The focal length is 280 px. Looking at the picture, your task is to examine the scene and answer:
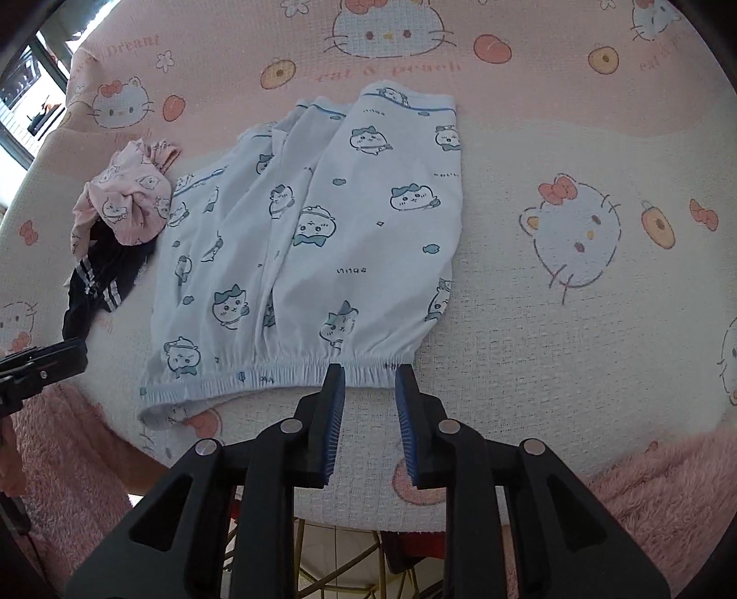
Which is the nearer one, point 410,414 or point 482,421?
point 410,414

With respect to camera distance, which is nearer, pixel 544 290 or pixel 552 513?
pixel 552 513

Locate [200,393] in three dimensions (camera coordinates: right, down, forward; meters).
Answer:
(-0.133, 0.070, 0.190)

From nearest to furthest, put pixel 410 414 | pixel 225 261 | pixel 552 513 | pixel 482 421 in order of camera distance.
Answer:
pixel 552 513 < pixel 410 414 < pixel 482 421 < pixel 225 261

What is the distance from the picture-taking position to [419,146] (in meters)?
0.232

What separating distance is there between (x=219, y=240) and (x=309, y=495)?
0.758 feet

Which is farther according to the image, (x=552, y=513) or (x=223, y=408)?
(x=223, y=408)

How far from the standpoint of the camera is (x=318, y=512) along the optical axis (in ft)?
0.524

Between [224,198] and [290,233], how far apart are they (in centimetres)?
10.6

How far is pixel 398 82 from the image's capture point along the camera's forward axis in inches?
11.41

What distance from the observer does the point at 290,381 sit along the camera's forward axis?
0.602 ft

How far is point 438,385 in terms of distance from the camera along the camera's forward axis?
17.3cm

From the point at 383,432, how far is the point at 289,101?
422mm

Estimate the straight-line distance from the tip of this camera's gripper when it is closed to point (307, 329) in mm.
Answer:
76

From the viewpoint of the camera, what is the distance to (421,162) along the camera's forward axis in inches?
8.83

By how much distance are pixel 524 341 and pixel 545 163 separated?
0.600 ft

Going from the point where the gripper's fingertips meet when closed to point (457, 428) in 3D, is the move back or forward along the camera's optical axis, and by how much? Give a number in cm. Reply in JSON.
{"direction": "back", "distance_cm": 5.8}

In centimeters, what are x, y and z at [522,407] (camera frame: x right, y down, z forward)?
(10.1, 6.6, 15.5)

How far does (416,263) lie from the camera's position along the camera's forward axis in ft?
0.622

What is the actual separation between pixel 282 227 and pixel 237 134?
239 millimetres

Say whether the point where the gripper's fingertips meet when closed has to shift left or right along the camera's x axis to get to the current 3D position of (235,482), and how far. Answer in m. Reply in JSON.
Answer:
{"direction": "left", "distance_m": 0.037}

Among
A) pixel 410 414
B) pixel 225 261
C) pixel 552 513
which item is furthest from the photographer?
pixel 225 261

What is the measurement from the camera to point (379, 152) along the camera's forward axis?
228mm

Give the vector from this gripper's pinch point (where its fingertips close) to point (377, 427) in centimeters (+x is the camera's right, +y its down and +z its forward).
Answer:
(0.6, 4.3, 4.3)

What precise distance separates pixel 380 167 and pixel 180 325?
0.736 ft

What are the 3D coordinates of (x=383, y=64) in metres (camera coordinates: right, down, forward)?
(0.025, -0.349, 0.297)

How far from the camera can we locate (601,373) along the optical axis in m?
0.144
